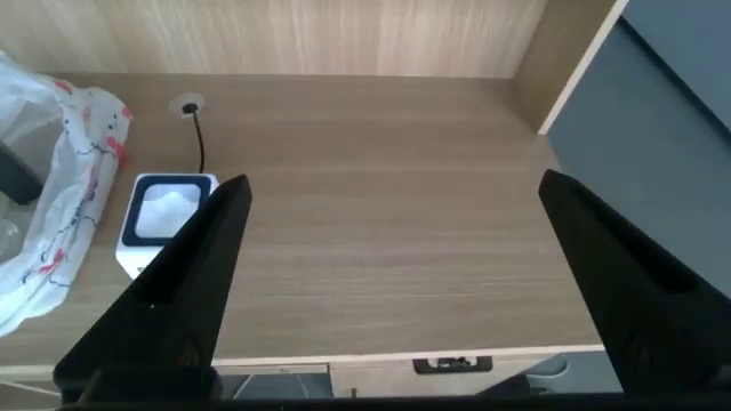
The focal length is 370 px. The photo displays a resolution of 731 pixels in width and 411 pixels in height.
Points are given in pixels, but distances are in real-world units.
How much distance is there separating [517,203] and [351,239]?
258 millimetres

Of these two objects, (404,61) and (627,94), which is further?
(627,94)

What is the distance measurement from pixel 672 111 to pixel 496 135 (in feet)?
5.733

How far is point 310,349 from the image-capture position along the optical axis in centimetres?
41.9

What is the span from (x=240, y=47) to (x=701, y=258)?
5.630ft

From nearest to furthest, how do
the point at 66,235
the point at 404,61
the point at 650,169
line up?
the point at 66,235
the point at 404,61
the point at 650,169

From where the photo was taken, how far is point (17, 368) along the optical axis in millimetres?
384

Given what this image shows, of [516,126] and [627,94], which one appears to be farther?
[627,94]

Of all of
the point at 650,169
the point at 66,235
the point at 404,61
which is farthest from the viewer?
the point at 650,169

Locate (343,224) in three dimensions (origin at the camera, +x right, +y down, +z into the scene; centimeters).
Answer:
(-2.9, 2.9, 51.5)

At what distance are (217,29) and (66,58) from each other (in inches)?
10.06

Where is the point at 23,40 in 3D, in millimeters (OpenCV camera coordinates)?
(-520, -248, 563)

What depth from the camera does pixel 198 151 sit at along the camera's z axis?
561mm

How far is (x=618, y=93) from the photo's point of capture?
182.8 centimetres

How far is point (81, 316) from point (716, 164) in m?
2.261

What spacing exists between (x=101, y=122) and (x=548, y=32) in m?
0.697

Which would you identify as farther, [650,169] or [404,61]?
[650,169]

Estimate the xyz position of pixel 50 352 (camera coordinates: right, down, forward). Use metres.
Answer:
(-0.335, 0.160, 0.394)

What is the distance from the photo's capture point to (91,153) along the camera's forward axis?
0.463 metres

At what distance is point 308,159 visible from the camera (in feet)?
1.876

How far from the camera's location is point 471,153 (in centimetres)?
60.6

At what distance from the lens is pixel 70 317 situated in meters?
0.415

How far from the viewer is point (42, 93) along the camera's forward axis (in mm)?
466
